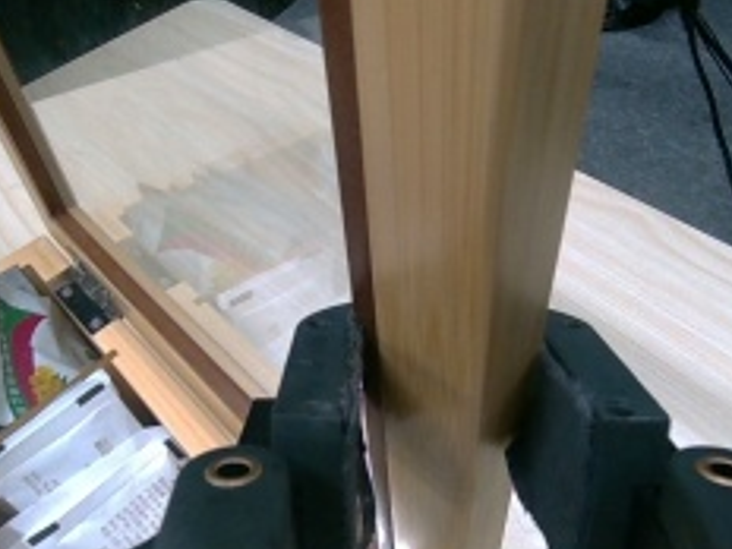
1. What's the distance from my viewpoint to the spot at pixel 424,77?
0.06 m
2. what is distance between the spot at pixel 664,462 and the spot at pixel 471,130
0.04 m
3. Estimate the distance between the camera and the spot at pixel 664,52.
1.52 m
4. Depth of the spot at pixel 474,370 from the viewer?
0.08 m
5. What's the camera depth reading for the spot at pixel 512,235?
0.07 m
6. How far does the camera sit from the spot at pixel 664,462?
0.07 m
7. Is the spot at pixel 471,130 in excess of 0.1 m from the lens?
no
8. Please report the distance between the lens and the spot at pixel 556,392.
0.08 m
